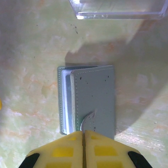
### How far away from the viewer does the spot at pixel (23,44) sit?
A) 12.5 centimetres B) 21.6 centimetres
B)

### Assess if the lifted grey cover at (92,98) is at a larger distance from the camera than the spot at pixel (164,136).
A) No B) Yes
A)

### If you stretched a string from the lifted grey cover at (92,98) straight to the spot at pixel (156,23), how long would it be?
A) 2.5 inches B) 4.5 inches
B)

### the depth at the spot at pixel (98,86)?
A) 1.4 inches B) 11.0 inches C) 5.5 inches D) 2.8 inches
C)

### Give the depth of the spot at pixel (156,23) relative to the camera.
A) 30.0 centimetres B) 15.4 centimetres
B)

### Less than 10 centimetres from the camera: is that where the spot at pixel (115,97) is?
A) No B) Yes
A)

